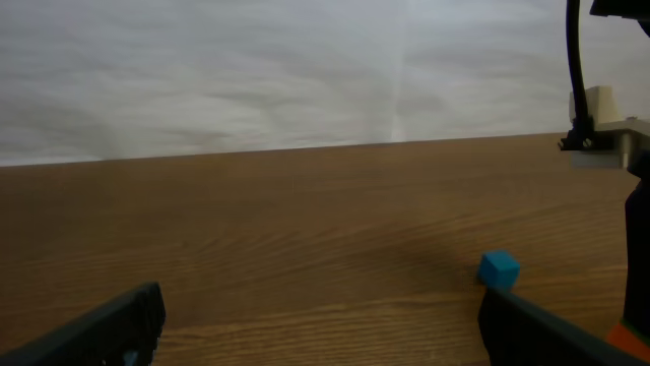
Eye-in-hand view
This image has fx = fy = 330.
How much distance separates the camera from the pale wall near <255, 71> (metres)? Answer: That's 0.581 m.
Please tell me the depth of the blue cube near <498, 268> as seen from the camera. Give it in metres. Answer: Maybe 0.325 m.
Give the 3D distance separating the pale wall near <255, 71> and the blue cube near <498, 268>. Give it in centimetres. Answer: Somewhere around 47.9 cm.
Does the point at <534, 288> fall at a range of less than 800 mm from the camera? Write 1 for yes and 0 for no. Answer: 1
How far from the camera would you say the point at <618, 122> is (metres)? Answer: 0.202 m from the camera.
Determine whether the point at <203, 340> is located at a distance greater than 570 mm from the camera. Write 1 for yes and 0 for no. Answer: 0
